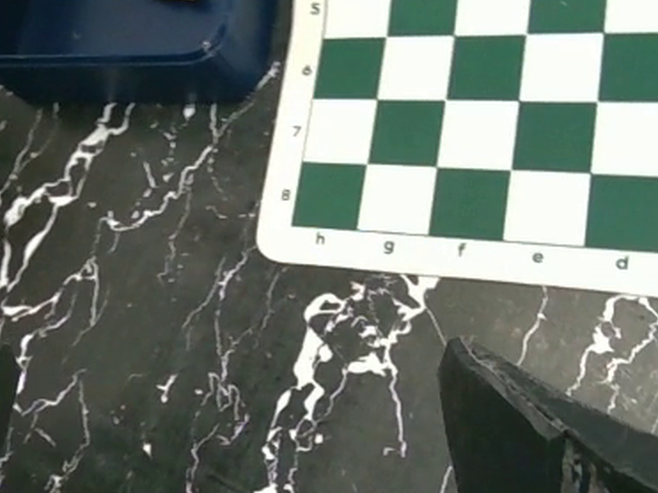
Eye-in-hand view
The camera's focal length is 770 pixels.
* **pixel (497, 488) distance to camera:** 4.6 inches
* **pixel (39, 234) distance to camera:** 18.4 inches
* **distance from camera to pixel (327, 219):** 16.4 inches
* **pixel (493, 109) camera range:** 15.9 inches
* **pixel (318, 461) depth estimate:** 15.2 inches
